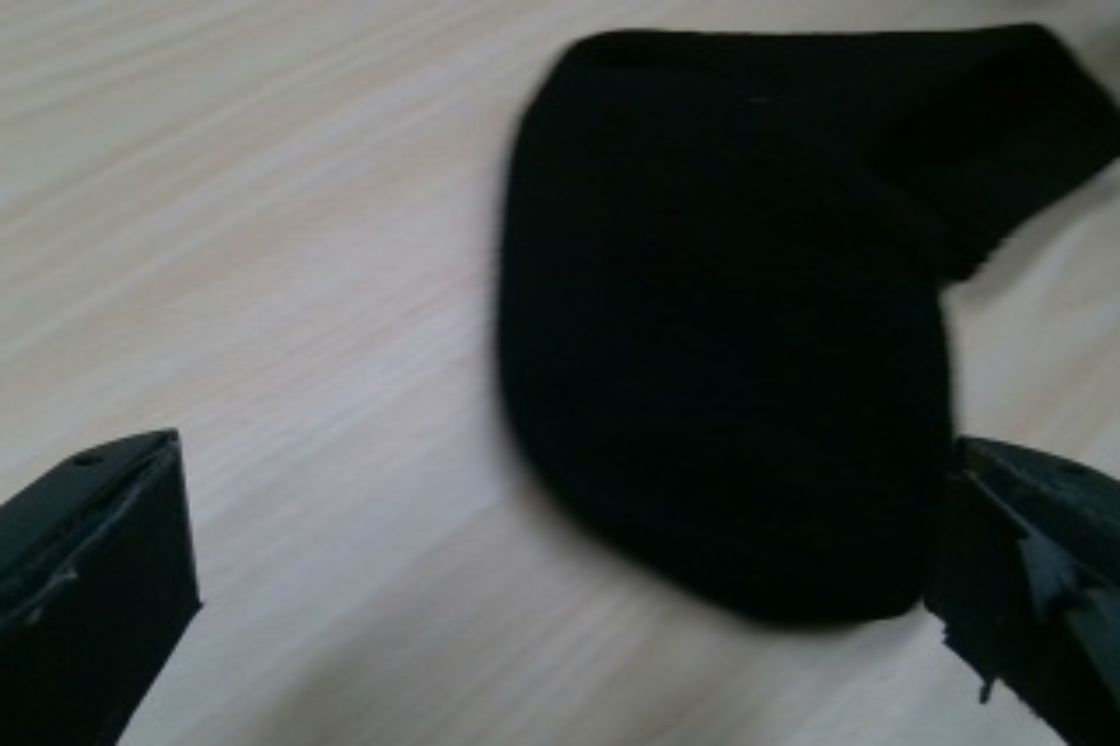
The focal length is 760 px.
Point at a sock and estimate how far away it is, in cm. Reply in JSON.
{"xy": [771, 180], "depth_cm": 15.7}
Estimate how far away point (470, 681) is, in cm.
12.0
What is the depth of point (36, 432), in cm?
13.8
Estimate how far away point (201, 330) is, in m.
0.151
